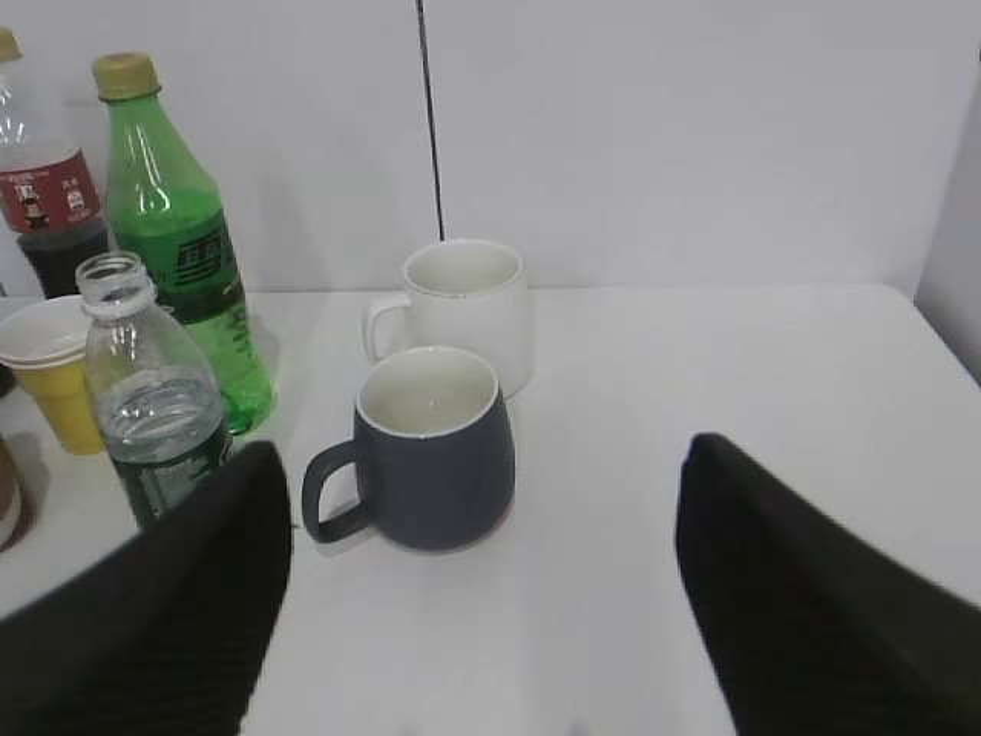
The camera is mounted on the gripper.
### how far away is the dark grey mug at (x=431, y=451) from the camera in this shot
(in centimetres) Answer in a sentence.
From the viewpoint of this photo, the dark grey mug at (x=431, y=451) is 36.8 cm away.

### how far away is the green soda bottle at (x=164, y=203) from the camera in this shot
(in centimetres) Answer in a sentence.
From the viewpoint of this photo, the green soda bottle at (x=164, y=203) is 41.3 cm away.

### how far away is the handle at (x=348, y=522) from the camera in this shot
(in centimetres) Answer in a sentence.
From the viewpoint of this photo, the handle at (x=348, y=522) is 40.3 cm away.

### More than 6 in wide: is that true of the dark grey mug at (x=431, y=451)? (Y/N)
N.

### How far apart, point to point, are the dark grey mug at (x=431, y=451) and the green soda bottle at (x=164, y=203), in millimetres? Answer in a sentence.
The Euclidean distance from the dark grey mug at (x=431, y=451) to the green soda bottle at (x=164, y=203) measures 202 mm.

